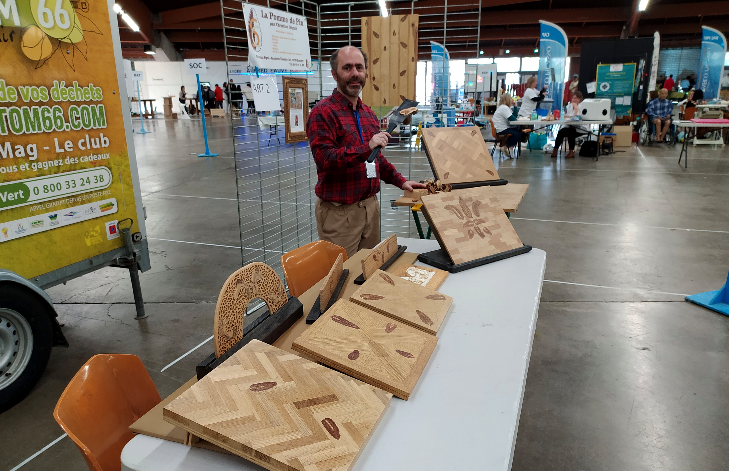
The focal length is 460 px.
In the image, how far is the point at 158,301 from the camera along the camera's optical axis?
10.7 ft

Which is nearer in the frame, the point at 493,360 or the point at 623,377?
the point at 493,360

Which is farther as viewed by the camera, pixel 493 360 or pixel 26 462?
pixel 26 462

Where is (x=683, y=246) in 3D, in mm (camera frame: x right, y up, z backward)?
(2974, -103, -4270)

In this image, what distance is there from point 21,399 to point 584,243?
4412 mm

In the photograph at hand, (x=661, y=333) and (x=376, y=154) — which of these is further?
(x=661, y=333)

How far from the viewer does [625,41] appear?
40.7 feet

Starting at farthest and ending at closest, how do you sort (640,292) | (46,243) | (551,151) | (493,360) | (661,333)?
(551,151) > (640,292) > (661,333) > (46,243) > (493,360)

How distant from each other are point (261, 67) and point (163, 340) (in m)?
1.68

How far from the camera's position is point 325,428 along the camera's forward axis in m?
0.84

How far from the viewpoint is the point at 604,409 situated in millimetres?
2119

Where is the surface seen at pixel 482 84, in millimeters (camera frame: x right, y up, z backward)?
(4850, 6246, -18891)

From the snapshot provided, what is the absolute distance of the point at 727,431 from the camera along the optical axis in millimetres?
1974

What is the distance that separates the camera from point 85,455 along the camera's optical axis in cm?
96

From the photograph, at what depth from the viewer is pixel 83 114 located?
2311 millimetres

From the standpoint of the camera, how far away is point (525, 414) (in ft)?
6.86

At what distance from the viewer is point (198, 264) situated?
3953mm

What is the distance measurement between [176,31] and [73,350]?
25.2 metres

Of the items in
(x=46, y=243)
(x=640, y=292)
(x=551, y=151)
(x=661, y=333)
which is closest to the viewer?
(x=46, y=243)

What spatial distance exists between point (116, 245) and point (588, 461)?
2.57 m

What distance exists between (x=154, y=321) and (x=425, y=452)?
257 cm

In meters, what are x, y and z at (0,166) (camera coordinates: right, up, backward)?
(-1.57, 0.30, -1.97)

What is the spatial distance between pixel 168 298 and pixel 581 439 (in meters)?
2.74
